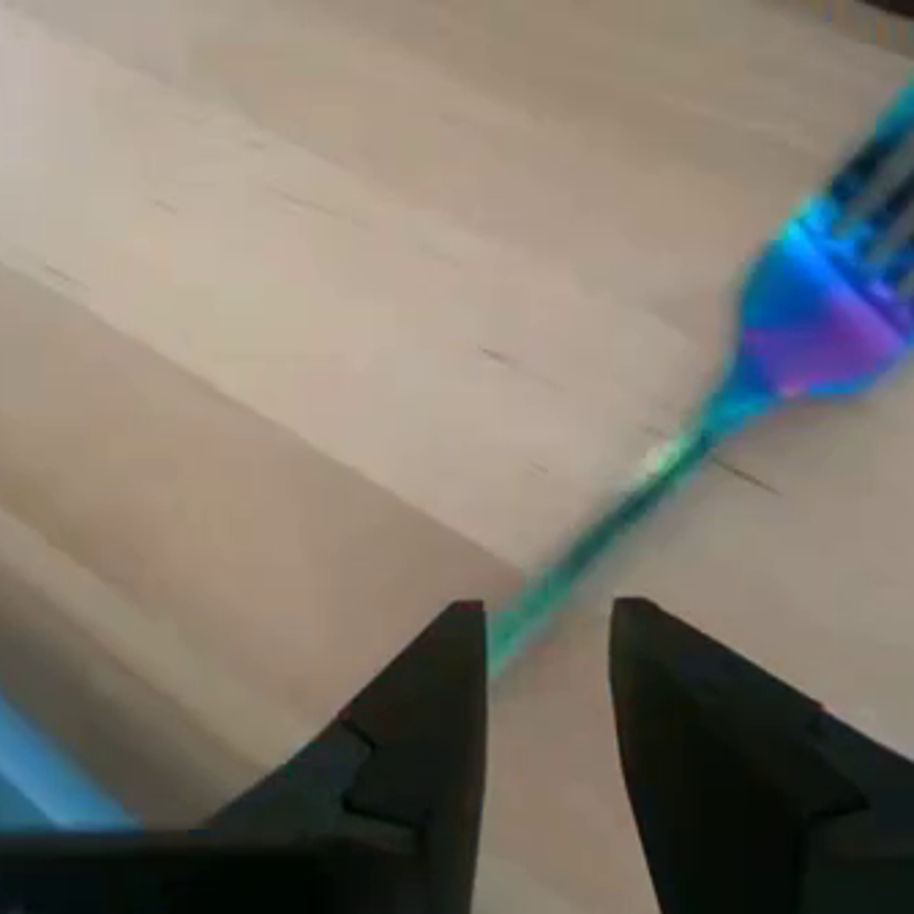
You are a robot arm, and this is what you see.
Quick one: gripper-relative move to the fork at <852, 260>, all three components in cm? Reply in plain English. 4.6 cm right, 4.1 cm up and 4.2 cm forward to get there.
